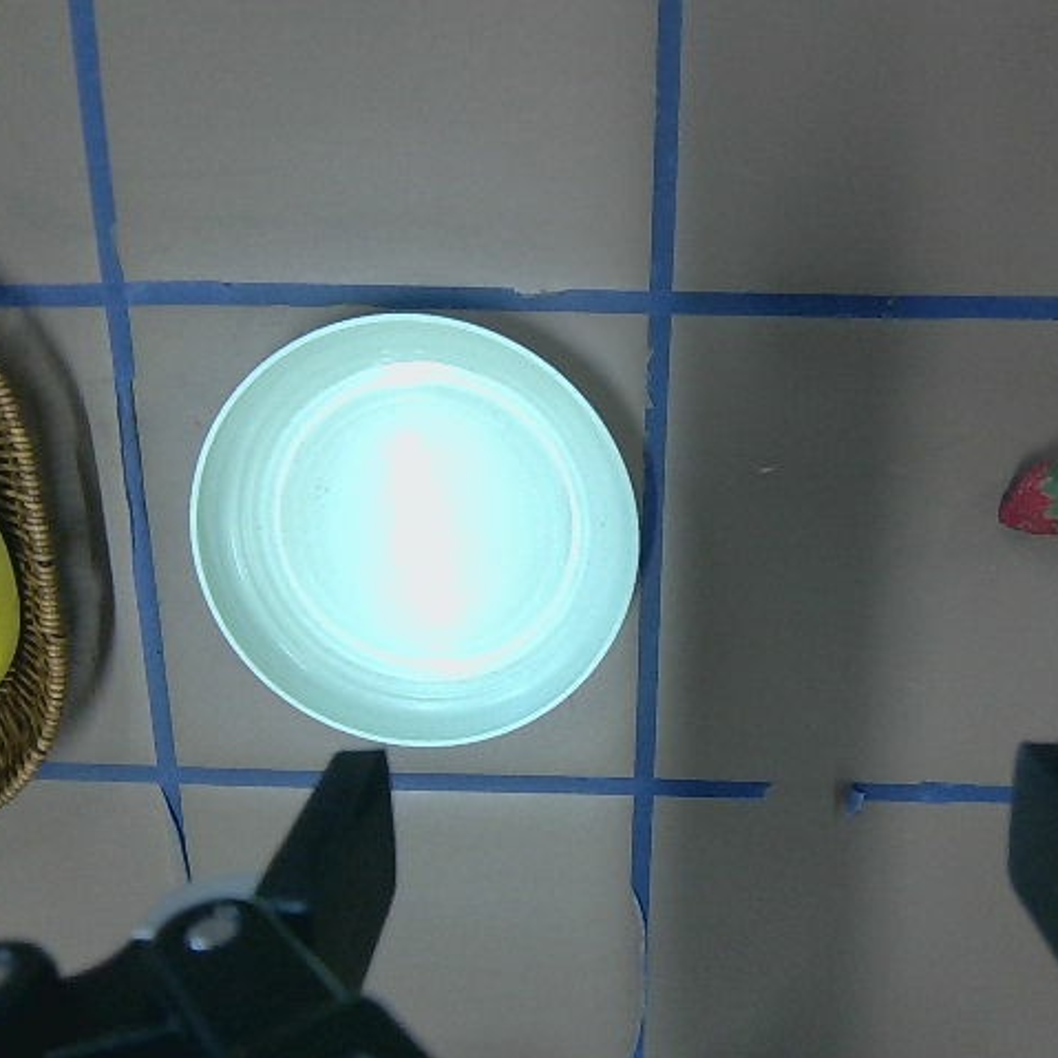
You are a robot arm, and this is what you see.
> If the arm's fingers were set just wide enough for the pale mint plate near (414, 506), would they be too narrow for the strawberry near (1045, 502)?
No
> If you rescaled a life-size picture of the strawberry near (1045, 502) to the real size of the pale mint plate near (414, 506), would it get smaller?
No
